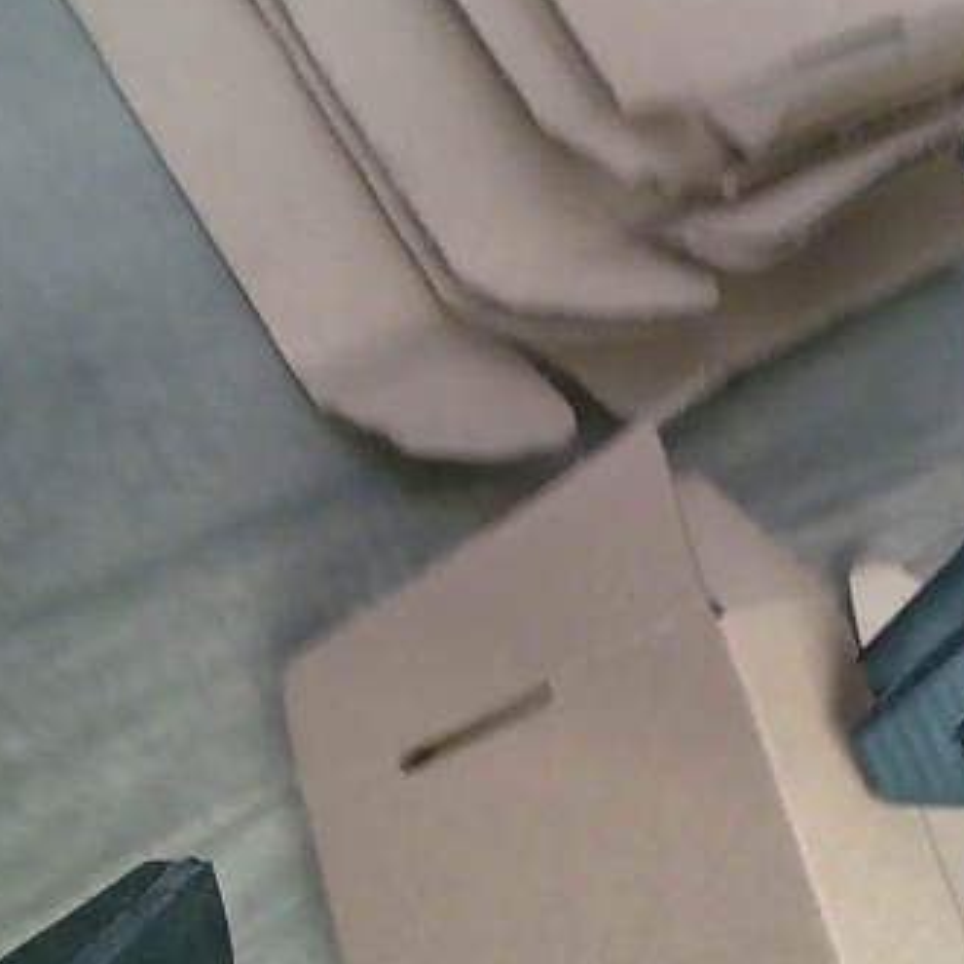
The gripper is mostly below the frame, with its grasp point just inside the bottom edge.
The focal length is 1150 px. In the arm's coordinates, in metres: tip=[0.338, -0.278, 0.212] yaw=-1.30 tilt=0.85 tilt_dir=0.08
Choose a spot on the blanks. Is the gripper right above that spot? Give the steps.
Blanks: pixel (617, 59)
Going straight down, the gripper lands at: (456, 962)
Error right in the picture ≈ 0.043 m
Error up in the picture ≈ 0.269 m
Picture right, in the arm's axes = (cos(yaw), sin(yaw)) = (cos(-1.30), sin(-1.30)) = (0.267, -0.964)
Picture up, in the arm's axes = (-sin(yaw), cos(yaw)) = (0.964, 0.267)
Move = error right × picture right + error up × picture up = 0.043 × (0.267, -0.964) + 0.269 × (0.964, 0.267) = (0.271, 0.030) m
Goal = tip + move = (0.338, -0.278) + (0.271, 0.030) = (0.609, -0.248) m
Distance to move = √(0.271² + 0.030²) = 0.273 m
Lined up (within 0.02 m)? 0.273 ≥ 0.02, so no
